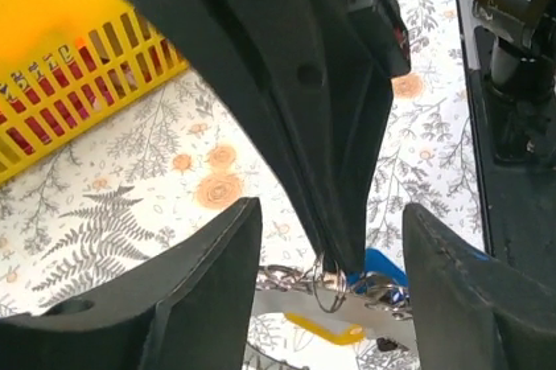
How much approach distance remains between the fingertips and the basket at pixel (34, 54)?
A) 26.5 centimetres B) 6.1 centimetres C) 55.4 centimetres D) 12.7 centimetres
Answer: A
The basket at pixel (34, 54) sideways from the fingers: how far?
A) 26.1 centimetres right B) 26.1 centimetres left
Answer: B
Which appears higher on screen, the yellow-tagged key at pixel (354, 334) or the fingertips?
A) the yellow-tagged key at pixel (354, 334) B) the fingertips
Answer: B
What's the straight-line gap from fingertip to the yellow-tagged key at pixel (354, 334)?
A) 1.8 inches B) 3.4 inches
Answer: B
